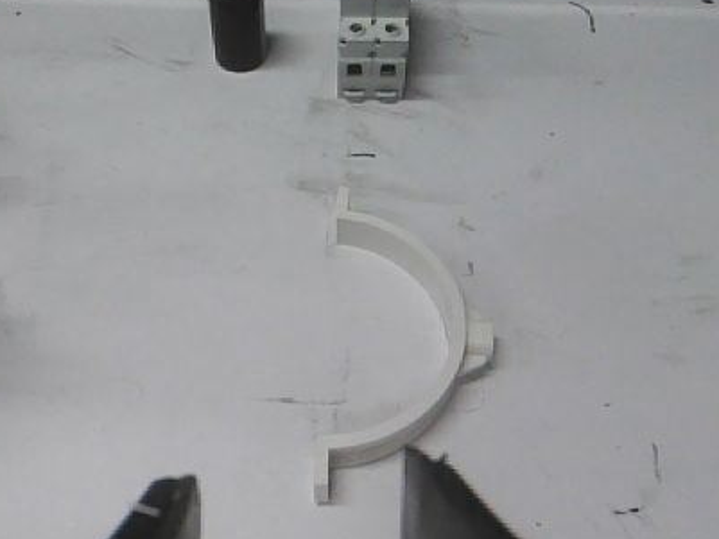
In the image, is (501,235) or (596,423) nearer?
(596,423)

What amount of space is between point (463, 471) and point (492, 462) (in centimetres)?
1.3

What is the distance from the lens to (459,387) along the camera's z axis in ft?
1.272

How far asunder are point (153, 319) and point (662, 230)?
0.810 feet

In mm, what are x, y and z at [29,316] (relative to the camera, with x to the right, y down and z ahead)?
(-153, 22, 399)

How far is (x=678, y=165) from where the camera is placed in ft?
1.525

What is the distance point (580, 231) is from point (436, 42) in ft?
0.484

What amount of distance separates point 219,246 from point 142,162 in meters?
0.070

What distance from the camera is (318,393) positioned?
38.3 centimetres

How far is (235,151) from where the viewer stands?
462 millimetres

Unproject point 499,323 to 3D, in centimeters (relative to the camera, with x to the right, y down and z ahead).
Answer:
(6.3, 2.5, 40.7)

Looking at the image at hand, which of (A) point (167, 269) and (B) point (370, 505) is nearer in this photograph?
(B) point (370, 505)

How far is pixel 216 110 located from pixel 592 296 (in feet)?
0.716

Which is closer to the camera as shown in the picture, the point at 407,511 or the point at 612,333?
the point at 407,511

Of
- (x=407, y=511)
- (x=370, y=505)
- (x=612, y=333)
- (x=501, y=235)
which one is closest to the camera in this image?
(x=407, y=511)

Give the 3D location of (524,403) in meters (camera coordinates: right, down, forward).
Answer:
(0.070, 0.058, 0.384)

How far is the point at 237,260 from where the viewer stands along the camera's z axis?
42.2 centimetres

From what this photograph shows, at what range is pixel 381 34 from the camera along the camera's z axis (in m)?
0.450

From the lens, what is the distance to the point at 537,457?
1.213 feet

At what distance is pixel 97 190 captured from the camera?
1.455ft

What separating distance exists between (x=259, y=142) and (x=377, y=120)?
0.212 ft

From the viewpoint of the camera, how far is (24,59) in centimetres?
49.6

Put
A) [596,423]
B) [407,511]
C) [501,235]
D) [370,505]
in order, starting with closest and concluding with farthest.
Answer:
[407,511] → [370,505] → [596,423] → [501,235]
